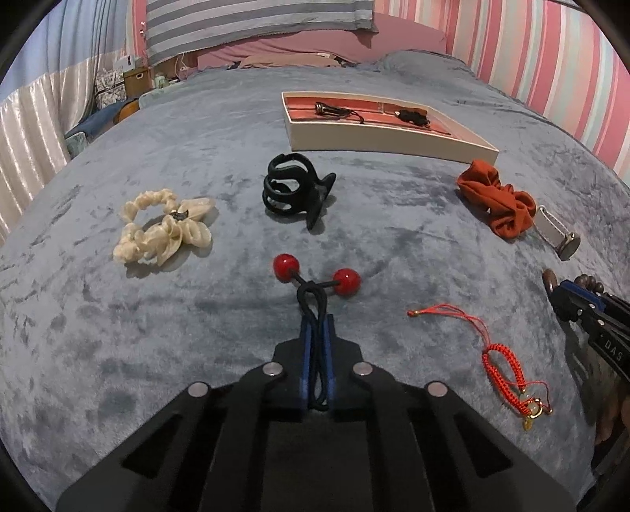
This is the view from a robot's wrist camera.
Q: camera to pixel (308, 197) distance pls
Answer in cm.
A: 16.5 cm
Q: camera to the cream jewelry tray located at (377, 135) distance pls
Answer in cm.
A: 25.6 cm
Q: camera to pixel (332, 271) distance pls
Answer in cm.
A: 15.0 cm
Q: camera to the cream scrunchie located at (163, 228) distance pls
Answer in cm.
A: 13.7 cm
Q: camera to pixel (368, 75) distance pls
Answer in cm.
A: 101.5 cm
